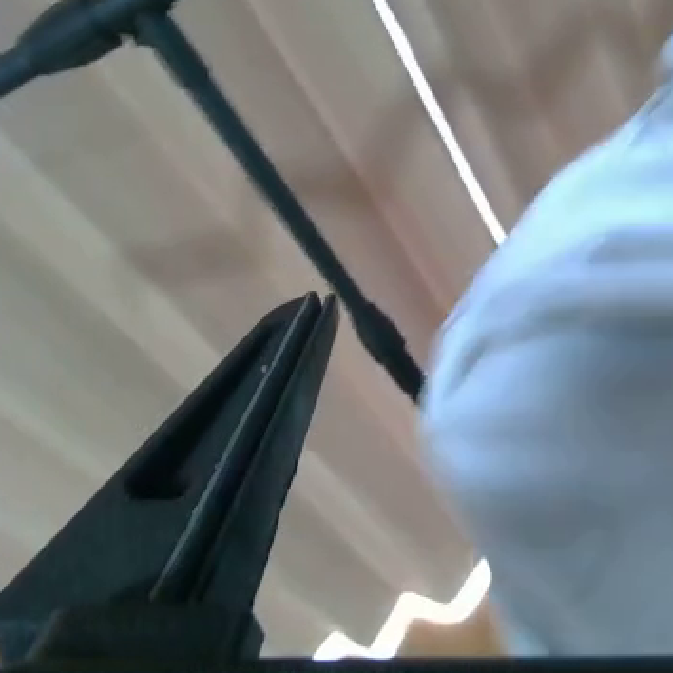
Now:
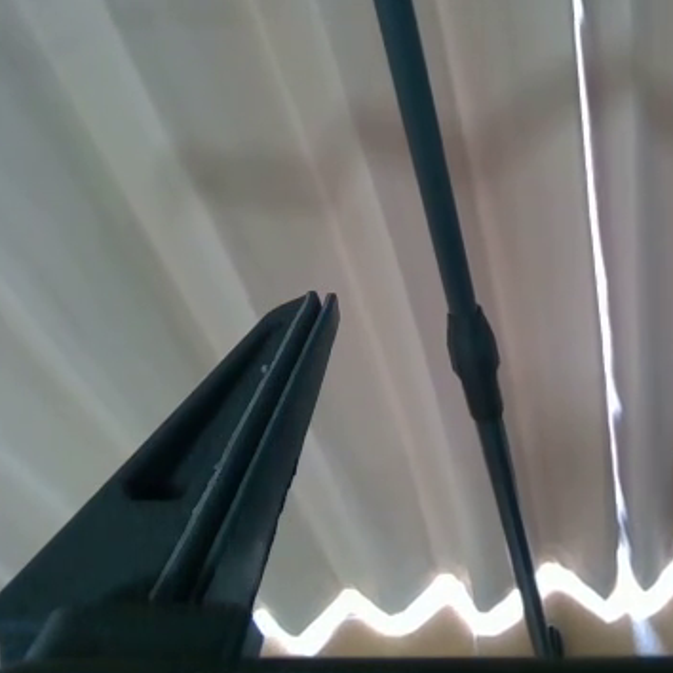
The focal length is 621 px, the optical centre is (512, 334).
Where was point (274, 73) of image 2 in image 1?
[178, 166]
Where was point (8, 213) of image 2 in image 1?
[4, 346]
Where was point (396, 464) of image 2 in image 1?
[398, 462]
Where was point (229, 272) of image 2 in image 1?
[198, 340]
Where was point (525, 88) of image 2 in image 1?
[383, 115]
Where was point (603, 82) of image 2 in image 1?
[446, 90]
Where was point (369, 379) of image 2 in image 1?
[347, 394]
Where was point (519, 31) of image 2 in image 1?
[361, 71]
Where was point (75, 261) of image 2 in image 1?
[70, 369]
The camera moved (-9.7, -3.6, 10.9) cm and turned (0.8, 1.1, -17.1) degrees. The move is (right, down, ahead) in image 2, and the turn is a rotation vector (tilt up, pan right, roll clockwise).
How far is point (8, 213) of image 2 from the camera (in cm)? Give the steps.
In image 1: (4, 346)
Lens distortion: too large to triangulate
Depth ~ 65.7 cm
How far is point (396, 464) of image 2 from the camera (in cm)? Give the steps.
In image 1: (398, 462)
Lens distortion: small
With the camera's turn undone = (398, 462) rotated by (-0.8, -1.1, 17.1) degrees = (351, 430)
Disparity in x = 351 - 396 = -45 px
Pixels from centre = 351 - 512 = -161 px
Depth = (focal length * move right - pixels from centre * move ahead) / disparity = (621 * (-9.7) - (-161) * 10.9) / (-45) = (-6023.7 - (-1754.9)) / (-45) = -4268.8 / (-45) = 94.9 cm
